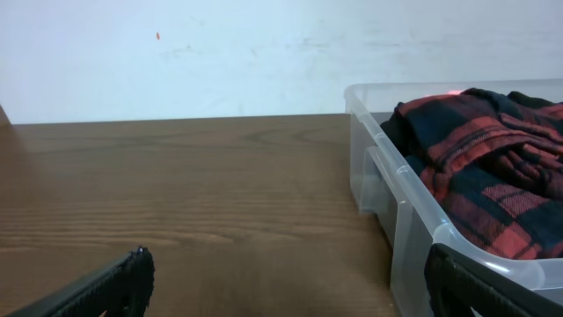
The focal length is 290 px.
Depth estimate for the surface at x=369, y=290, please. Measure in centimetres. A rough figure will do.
27 centimetres.
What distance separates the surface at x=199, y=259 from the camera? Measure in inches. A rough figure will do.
12 inches.
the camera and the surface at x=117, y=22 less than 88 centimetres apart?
Yes.
